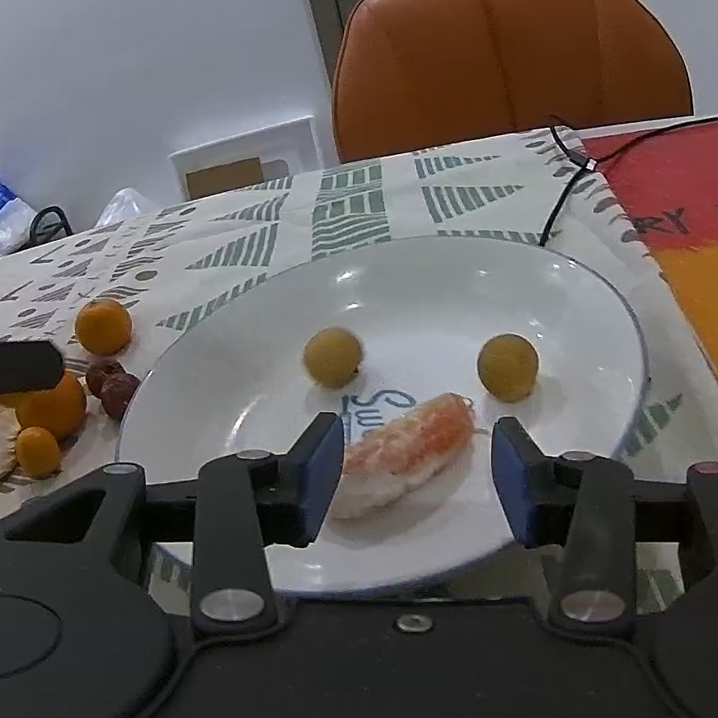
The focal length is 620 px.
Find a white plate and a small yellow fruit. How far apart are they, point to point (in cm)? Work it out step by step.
White plate: at (422, 300), depth ≈ 30.2 cm
Small yellow fruit: at (509, 363), depth ≈ 23.5 cm
Offset across the image ≈ 4.0 cm
Depth offset = 30.2 - 23.5 = 6.7 cm
Total distance = √(offset across the image² + depth offset²) = √(4.0² + 6.7²) = 7.8 cm
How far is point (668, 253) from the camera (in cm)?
33.7
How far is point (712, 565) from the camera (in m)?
0.061
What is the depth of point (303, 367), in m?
0.270
